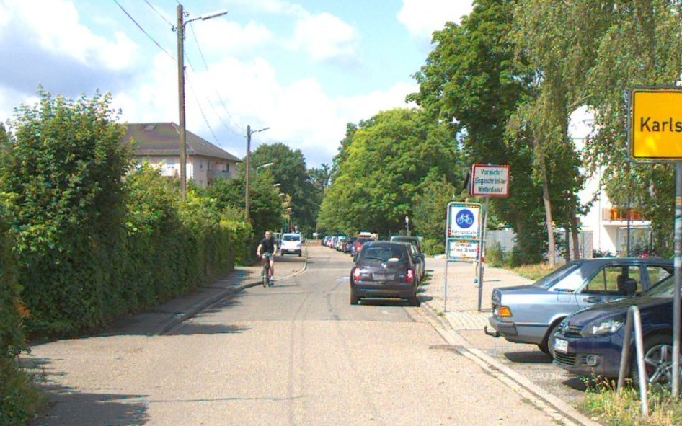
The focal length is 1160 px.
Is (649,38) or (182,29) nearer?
(649,38)

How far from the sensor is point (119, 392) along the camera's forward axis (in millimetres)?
11548

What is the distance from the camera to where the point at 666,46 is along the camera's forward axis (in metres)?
24.0

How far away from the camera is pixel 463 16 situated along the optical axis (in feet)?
180

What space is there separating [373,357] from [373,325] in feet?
17.1

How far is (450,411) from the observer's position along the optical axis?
1091cm

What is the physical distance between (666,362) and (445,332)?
8.28 meters

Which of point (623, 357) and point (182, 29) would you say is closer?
point (623, 357)

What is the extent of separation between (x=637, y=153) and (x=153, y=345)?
873 cm

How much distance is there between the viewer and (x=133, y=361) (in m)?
14.7

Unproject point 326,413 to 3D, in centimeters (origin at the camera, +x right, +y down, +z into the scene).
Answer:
(-13, 174, 1056)

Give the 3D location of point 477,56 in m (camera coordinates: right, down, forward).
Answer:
(5.58, -6.10, 47.70)

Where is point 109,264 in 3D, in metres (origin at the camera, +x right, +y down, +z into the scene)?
(-4.01, 0.86, 20.24)

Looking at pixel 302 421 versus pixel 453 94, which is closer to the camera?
pixel 302 421

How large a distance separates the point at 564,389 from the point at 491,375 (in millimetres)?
1604

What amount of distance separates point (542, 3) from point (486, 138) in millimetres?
25810

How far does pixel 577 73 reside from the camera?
82.9 feet

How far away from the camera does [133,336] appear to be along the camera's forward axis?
18155mm

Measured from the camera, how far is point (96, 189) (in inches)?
704

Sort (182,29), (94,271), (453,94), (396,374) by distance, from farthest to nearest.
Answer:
(453,94) > (182,29) > (94,271) > (396,374)

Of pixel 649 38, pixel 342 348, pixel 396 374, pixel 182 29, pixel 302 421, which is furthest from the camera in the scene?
pixel 182 29

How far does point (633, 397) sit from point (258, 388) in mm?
3867

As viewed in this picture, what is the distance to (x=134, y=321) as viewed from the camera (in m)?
20.4
